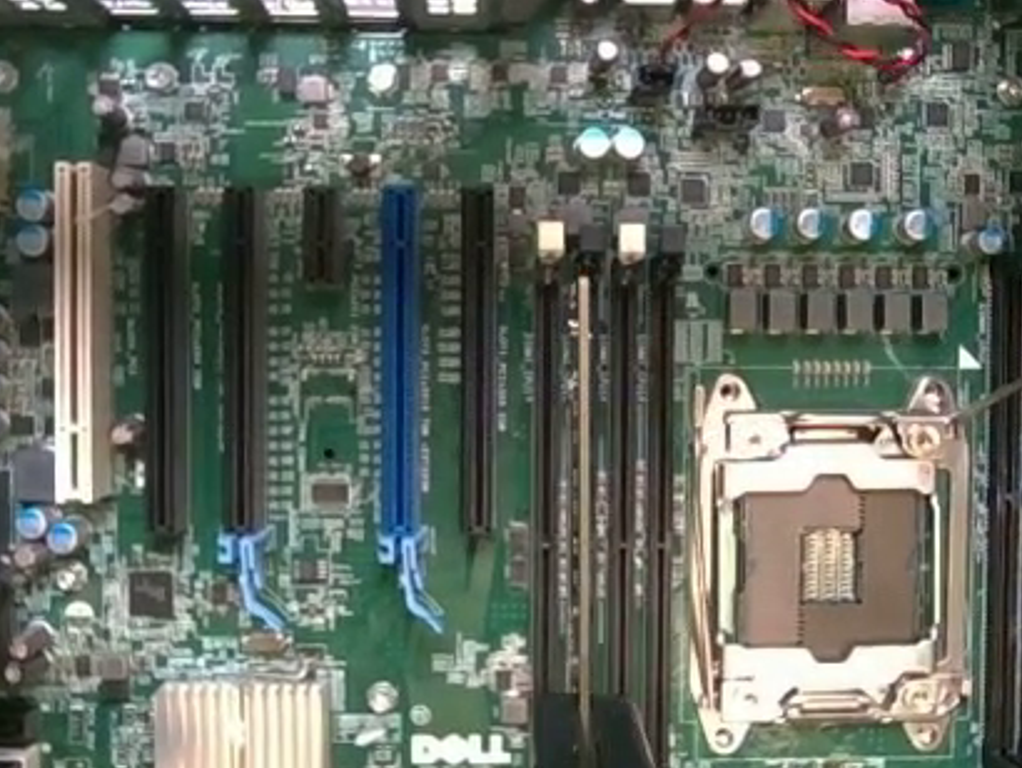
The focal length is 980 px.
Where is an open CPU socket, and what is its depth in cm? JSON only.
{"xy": [826, 572], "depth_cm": 26.9}
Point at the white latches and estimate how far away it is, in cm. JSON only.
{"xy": [631, 238], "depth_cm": 24.8}
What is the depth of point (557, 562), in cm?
26.5
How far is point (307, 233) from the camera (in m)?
0.257
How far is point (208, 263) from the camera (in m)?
0.263
